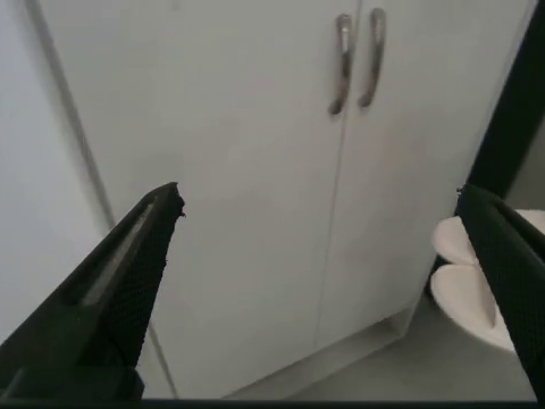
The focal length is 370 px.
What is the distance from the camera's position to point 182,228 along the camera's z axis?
27.7 centimetres

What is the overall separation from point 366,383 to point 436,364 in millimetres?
152

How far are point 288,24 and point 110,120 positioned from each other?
0.125m

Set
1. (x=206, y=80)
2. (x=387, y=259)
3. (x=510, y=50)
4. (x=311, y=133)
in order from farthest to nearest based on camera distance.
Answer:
(x=387, y=259) → (x=510, y=50) → (x=311, y=133) → (x=206, y=80)

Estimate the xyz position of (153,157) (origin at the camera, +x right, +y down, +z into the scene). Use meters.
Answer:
(-0.074, -0.029, 0.234)

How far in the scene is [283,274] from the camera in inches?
14.64

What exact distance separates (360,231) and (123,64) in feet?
0.931

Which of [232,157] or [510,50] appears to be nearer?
[232,157]

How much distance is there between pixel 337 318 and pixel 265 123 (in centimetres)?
32.2

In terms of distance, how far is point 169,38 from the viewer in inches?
8.03

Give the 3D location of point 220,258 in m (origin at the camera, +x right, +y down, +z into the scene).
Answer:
(-0.043, 0.045, 0.312)

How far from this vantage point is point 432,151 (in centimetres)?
38.4

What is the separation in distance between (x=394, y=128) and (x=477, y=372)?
0.610 m

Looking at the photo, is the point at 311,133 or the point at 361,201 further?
the point at 361,201

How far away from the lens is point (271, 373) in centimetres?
48.1

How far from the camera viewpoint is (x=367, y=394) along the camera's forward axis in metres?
0.689

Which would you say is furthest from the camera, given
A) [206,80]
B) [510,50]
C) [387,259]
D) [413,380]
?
[413,380]

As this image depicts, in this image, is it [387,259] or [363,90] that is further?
[387,259]

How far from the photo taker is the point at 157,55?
0.673 ft

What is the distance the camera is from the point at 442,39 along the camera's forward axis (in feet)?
1.023

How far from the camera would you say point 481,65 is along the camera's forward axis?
1.165 feet

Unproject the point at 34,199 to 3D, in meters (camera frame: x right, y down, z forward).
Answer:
(-0.131, -0.003, 0.208)

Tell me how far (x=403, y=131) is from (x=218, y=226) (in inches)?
7.73
